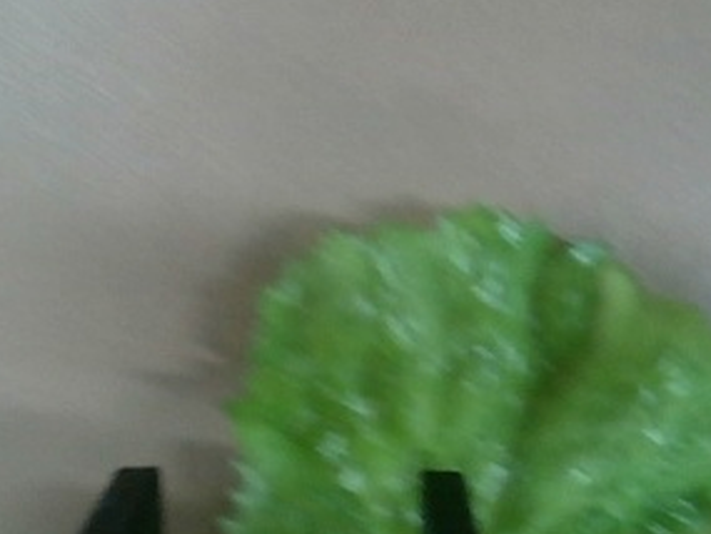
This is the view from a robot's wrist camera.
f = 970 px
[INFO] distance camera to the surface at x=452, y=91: 7.5 inches.
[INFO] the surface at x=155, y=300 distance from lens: 7.4 inches.
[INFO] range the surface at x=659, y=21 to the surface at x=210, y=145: 3.7 inches.
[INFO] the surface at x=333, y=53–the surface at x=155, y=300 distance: 2.3 inches.
